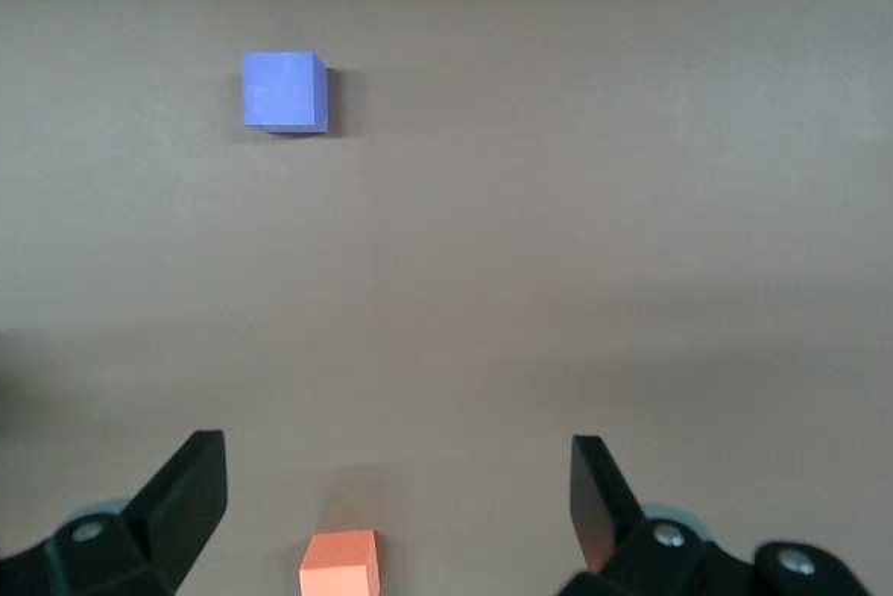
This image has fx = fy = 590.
<question>Answer left or right: which side of the hand is the orange block at [340, 564] on in the photo?</question>
<answer>left</answer>
<question>Given the location of the purple block at [283, 93], what camera-frame translation (left/right, up/down, forward/back) would bring the orange block at [340, 564] to it? Measure in m. Round it.</question>
<answer>left 0.04, up 0.41, back 0.04</answer>
